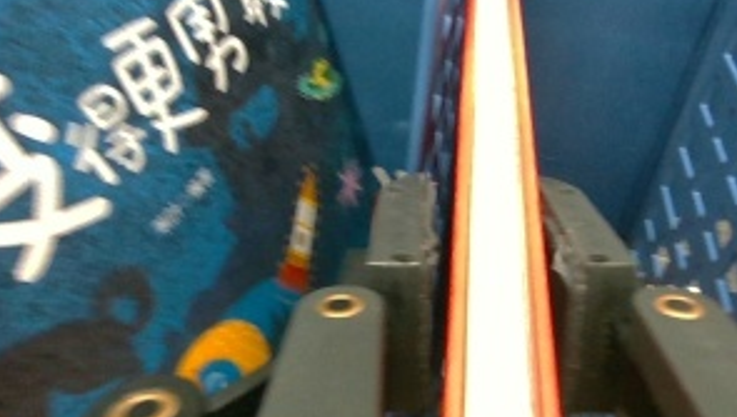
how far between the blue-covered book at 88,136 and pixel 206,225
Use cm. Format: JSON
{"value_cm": 4.0}
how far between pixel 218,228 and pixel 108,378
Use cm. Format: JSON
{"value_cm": 4.5}
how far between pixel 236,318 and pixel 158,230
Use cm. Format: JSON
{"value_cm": 4.0}
